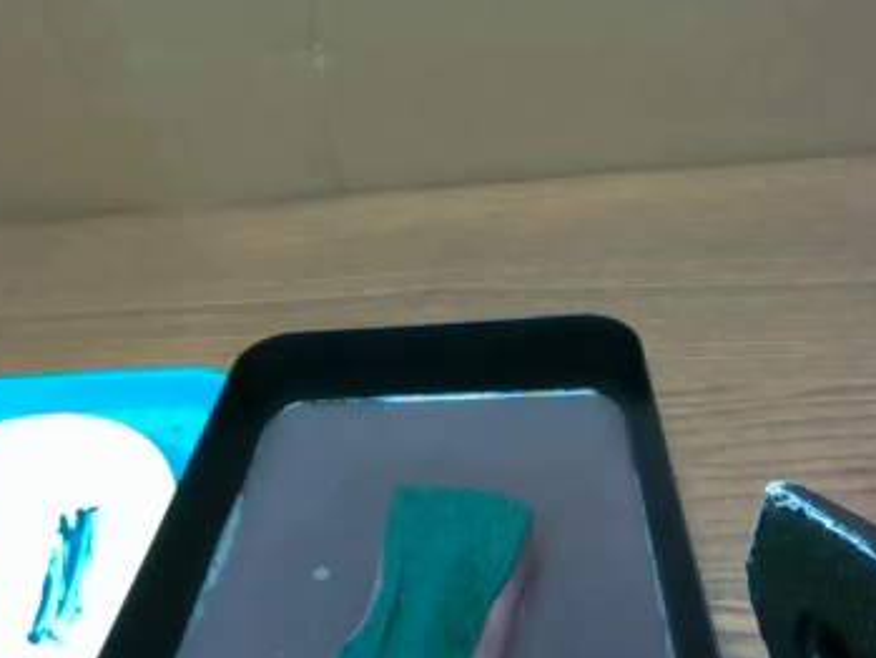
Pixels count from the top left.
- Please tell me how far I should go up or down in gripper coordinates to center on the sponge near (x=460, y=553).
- 14.8 cm down
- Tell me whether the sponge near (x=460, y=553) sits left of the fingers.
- no
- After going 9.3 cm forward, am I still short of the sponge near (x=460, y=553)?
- yes
